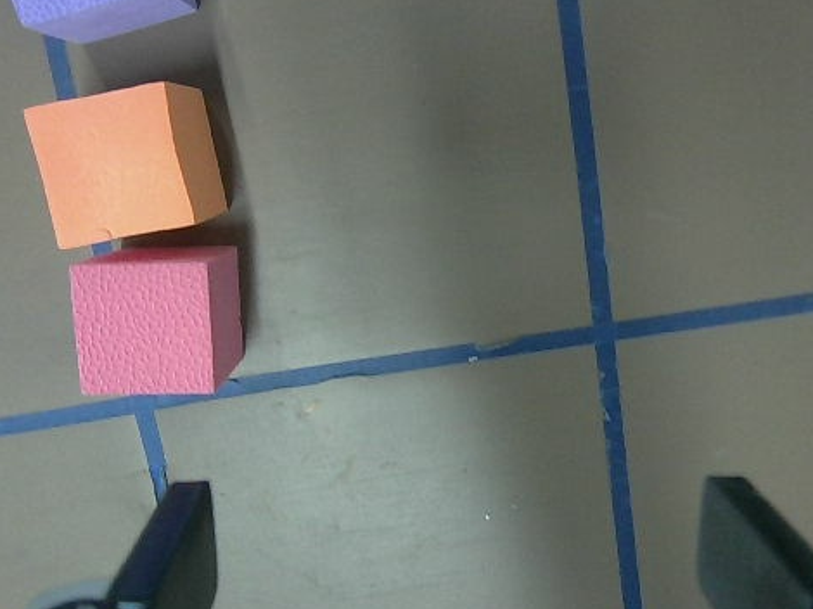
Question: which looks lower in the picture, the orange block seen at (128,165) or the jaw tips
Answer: The jaw tips

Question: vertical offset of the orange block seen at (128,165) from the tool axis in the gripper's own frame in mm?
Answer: Up: 55 mm

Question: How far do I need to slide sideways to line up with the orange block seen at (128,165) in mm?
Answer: Left: 128 mm

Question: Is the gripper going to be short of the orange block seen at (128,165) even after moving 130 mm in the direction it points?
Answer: Yes

